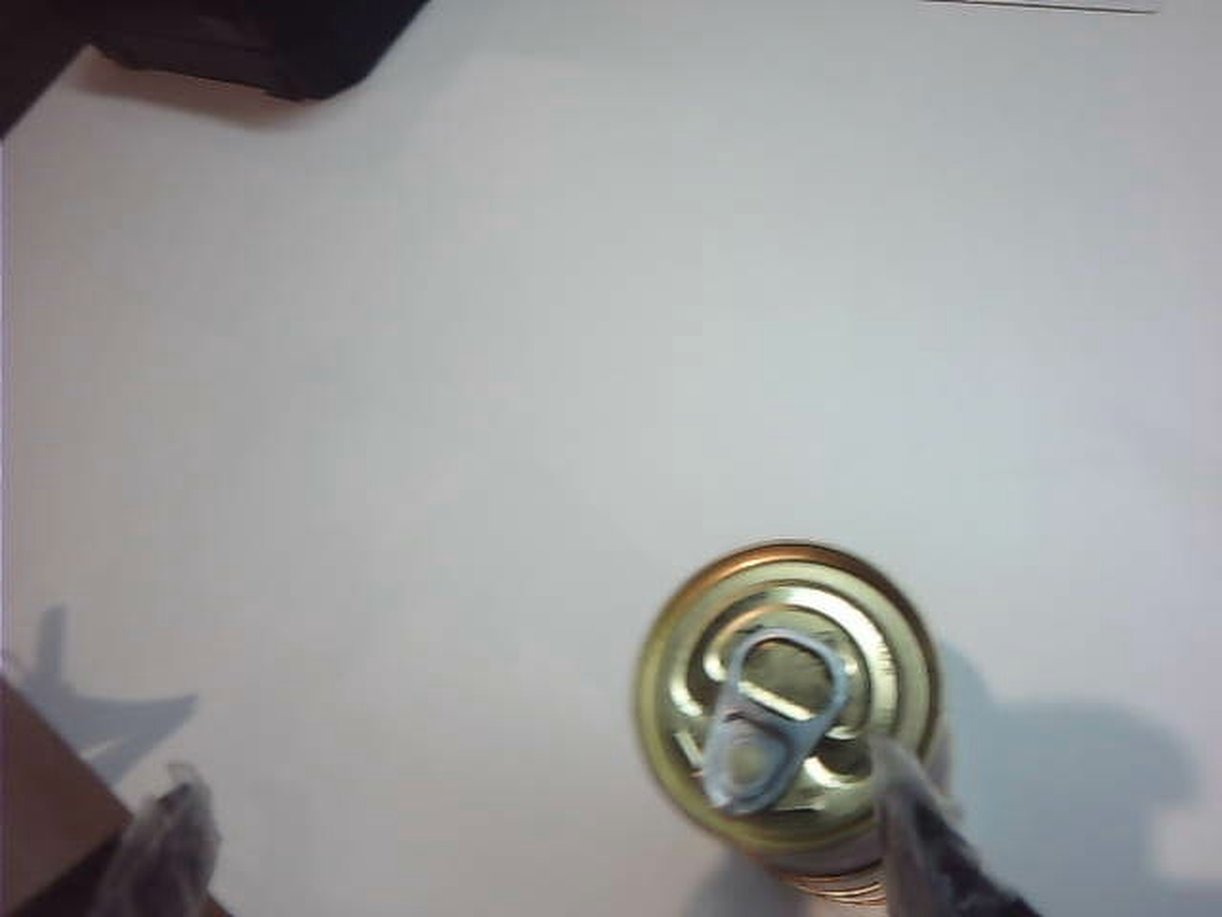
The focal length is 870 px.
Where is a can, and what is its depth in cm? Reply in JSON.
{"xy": [787, 654], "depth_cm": 15.9}
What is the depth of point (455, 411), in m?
0.456
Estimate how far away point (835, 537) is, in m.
0.350
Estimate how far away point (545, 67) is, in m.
0.560
